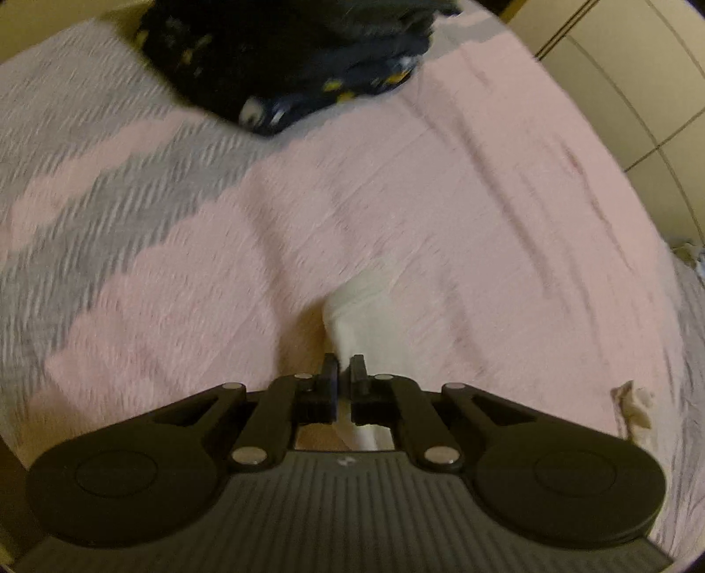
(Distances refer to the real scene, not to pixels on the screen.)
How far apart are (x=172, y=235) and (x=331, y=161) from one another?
145 mm

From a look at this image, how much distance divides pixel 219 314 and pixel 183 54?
0.233m

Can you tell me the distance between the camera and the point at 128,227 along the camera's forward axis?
16.4 cm

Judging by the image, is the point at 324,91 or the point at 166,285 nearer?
the point at 166,285

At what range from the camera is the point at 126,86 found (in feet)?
0.627

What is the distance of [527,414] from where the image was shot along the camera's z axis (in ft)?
0.245

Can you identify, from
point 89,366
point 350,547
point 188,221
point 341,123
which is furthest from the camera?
point 341,123

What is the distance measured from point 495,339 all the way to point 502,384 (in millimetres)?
40

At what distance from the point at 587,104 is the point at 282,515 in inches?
76.31

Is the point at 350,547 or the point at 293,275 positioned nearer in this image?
the point at 350,547

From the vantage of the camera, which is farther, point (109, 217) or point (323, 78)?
point (323, 78)

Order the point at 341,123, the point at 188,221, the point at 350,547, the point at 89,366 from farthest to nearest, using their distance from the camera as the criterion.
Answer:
the point at 341,123 > the point at 188,221 > the point at 89,366 > the point at 350,547

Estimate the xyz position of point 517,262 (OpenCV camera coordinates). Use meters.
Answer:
(0.179, -0.031, 0.319)

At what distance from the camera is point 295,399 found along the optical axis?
0.307 ft

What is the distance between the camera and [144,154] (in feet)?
0.603

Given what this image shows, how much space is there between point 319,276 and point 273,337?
0.172 ft

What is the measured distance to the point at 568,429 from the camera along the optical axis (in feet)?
0.202

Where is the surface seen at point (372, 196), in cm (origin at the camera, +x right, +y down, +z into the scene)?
(1.8, -7.9, 26.4)

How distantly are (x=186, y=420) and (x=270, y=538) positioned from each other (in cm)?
4.8

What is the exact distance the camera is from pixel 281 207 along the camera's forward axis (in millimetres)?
221

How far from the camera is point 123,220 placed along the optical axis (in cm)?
16.4

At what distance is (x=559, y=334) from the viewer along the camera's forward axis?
31.2 cm

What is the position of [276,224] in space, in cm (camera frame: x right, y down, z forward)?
(-5.0, -4.6, 21.5)
